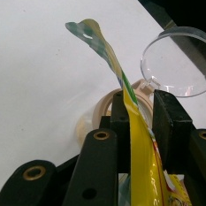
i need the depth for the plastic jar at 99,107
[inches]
around 8.1 inches

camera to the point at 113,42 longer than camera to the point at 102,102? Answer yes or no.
yes

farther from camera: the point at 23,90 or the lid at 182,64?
the point at 23,90

